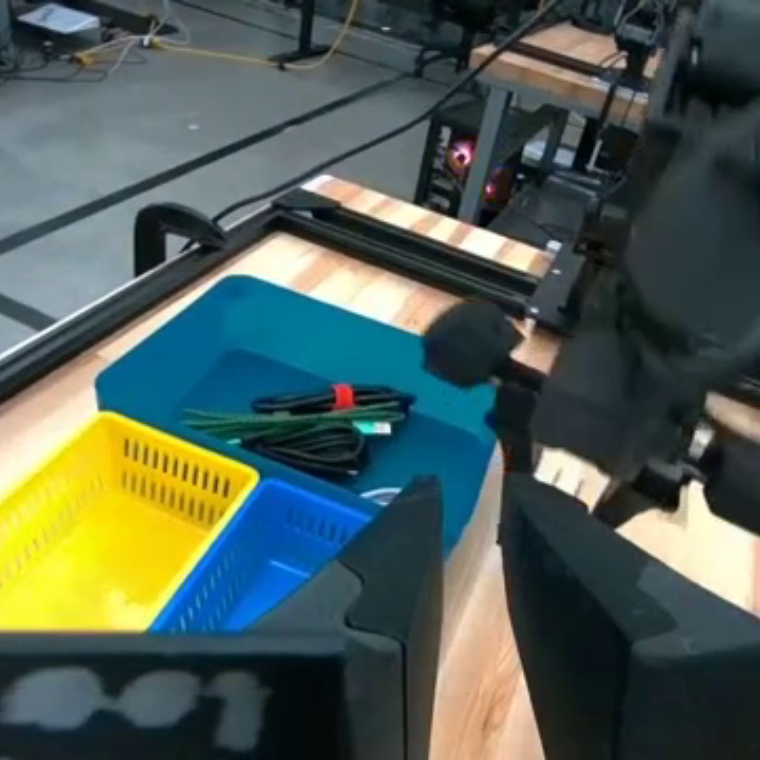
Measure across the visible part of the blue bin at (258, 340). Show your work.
True span ≈ 26.5 cm
Opposite edges: (159, 331), (486, 466)
Apparent span = √((486 − 159)² + (466 − 331)²) = 354 px
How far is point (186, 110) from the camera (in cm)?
355.3
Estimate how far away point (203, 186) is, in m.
2.886
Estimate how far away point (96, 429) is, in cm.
41.4
